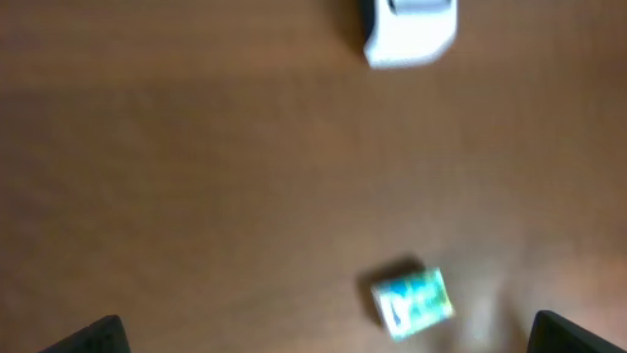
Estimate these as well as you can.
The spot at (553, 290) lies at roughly 48.7 centimeters from the camera.
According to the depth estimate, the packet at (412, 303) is 41.0 centimeters from the camera.
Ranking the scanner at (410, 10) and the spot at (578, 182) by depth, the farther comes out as the spot at (578, 182).
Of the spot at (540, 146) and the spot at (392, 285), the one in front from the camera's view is the spot at (392, 285).
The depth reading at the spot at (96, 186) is 37.6 centimeters.
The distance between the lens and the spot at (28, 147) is 36.6 centimeters.
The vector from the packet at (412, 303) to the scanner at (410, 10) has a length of 29.2 centimeters.
